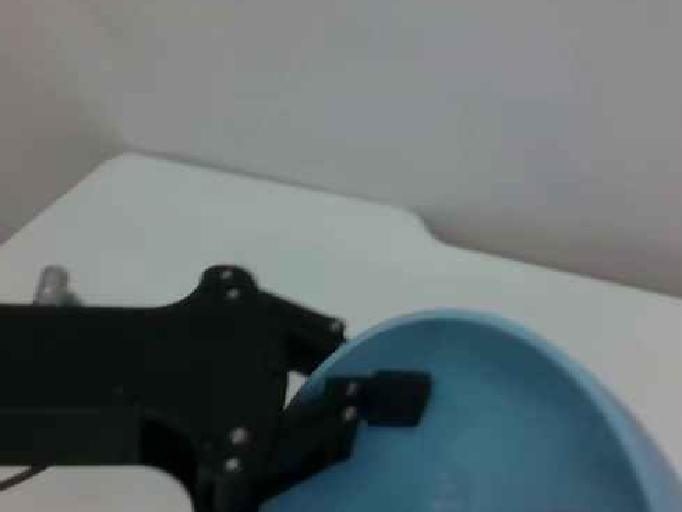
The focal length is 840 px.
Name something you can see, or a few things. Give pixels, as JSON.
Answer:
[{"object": "bowl", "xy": [477, 449]}]

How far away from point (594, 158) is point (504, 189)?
0.075 meters

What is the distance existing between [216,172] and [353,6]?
26.8 cm

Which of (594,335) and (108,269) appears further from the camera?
(108,269)

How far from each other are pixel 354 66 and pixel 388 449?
280 millimetres

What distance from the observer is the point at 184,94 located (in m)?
0.653

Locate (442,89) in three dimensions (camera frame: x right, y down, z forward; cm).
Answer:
(5.8, -9.5, 48.3)

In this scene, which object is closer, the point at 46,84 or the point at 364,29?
the point at 364,29

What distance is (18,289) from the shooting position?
68.4 cm

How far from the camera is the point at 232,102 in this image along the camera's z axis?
0.624 metres

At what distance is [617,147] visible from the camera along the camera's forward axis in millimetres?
430

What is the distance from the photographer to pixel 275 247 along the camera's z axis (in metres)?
0.604

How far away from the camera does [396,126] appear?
1.744ft

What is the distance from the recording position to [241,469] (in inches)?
9.19

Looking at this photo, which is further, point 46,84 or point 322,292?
point 46,84

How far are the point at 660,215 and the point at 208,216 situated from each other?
349 mm

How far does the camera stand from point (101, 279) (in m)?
0.650

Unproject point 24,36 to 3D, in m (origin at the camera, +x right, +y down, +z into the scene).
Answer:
(-0.268, -0.186, 0.714)
